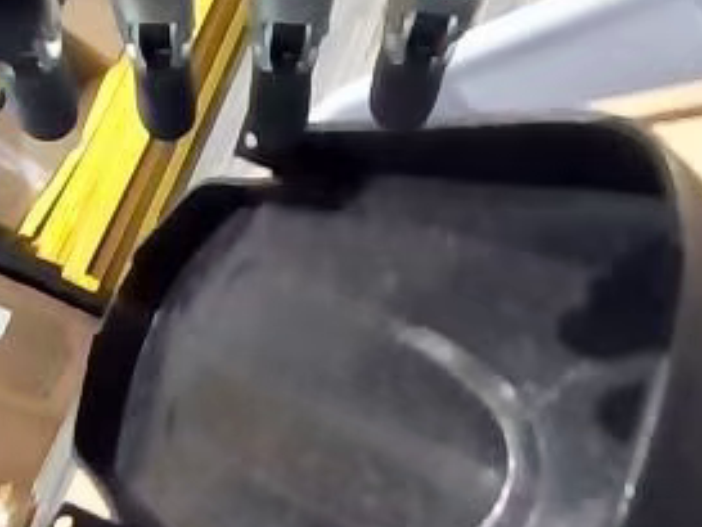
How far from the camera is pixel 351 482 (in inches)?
7.29

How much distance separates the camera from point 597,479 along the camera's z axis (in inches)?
5.76

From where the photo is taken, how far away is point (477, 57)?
46.4 centimetres

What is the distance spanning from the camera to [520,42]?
1.435ft

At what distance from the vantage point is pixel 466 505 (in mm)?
163

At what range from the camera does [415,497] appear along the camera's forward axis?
0.562 ft
